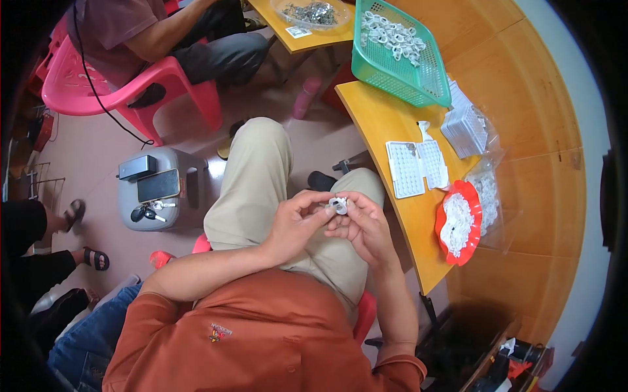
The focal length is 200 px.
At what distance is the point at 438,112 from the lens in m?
0.499

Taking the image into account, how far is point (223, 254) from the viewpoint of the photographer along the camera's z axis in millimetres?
285

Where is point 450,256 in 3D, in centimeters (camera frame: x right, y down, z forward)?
(36.9, 15.0, 41.8)

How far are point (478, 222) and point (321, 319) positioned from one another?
0.560 m

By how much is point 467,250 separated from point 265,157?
596 mm

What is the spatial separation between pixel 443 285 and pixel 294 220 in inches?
54.53

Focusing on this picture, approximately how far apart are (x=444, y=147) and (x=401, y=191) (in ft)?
0.862

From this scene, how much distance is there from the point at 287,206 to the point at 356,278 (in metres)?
0.278

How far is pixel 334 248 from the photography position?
0.464 metres

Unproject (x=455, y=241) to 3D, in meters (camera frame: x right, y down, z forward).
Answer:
(0.407, 0.119, 0.443)

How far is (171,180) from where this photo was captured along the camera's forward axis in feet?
1.535

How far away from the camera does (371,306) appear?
0.425m

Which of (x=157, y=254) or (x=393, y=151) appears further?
(x=157, y=254)

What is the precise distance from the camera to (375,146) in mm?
424

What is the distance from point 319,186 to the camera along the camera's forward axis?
0.909 meters

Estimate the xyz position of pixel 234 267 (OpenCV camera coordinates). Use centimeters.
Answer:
(-11.5, 10.6, 28.4)

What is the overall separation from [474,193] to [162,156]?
962mm

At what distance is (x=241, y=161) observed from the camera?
1.202 ft

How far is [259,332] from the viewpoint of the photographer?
0.221m
